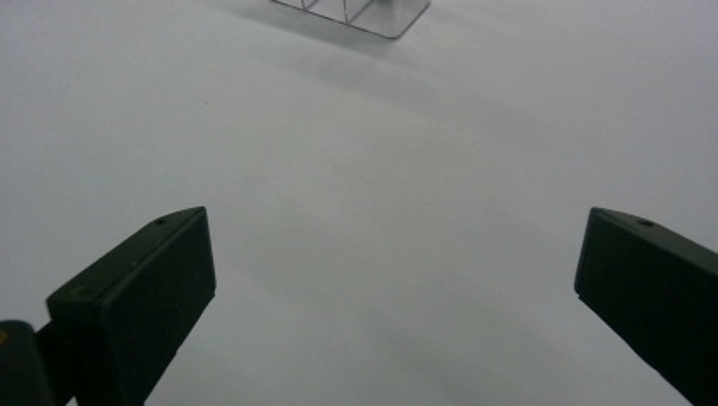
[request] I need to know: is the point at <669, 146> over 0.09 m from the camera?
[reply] yes
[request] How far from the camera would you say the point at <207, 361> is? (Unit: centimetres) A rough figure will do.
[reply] 17 cm
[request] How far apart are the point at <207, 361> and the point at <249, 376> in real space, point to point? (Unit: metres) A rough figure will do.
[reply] 0.02 m
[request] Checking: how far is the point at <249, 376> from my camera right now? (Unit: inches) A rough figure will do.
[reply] 6 in
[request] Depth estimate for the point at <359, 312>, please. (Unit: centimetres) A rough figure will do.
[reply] 17 cm
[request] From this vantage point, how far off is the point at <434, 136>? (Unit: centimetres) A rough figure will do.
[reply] 22 cm
